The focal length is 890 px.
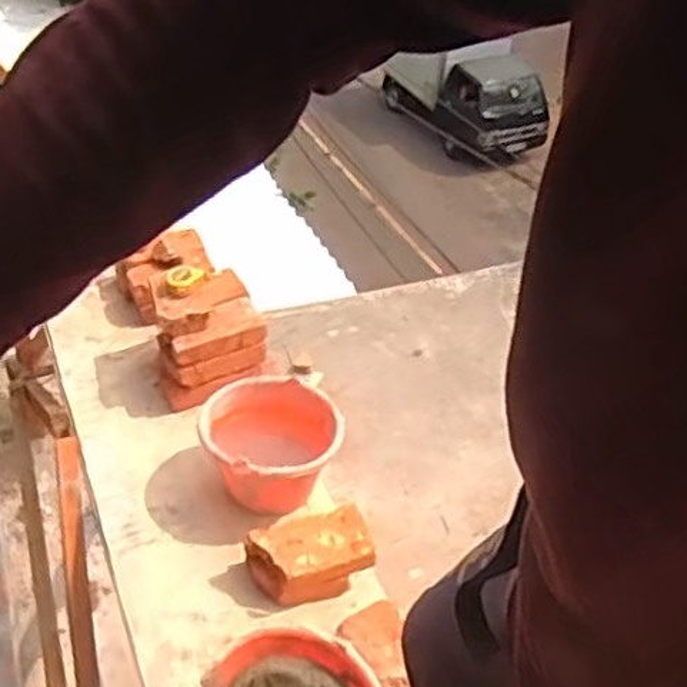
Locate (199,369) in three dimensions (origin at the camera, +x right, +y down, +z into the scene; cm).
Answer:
(-28.5, 5.0, 175.5)

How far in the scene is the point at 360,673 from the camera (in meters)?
1.243

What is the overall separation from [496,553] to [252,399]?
38.50 inches

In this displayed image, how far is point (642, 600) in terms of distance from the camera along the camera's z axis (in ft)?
0.890

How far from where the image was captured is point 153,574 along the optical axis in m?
1.490

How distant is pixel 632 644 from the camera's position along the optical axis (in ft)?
0.943

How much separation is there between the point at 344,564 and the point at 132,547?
0.373 m

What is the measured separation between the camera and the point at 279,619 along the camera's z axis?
1.442 m

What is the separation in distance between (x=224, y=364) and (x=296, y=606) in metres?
0.526

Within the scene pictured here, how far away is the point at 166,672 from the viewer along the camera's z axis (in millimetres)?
1382

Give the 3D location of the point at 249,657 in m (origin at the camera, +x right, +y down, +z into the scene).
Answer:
(-0.129, 0.426, 1.238)

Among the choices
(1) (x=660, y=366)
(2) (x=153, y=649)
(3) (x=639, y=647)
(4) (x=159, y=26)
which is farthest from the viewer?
(2) (x=153, y=649)

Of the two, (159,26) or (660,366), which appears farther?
(159,26)

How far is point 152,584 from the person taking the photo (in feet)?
4.836

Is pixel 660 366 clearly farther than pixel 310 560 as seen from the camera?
No

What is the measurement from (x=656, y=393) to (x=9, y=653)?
8.578 ft

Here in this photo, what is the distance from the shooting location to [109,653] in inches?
105.06

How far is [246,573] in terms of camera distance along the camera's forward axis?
152.1 cm

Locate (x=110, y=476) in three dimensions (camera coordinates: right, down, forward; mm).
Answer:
(-433, 245, 1663)

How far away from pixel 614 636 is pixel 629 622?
0.016 m

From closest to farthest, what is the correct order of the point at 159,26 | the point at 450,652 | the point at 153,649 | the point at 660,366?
the point at 660,366, the point at 159,26, the point at 450,652, the point at 153,649

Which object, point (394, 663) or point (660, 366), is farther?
point (394, 663)

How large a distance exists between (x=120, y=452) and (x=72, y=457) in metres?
0.126
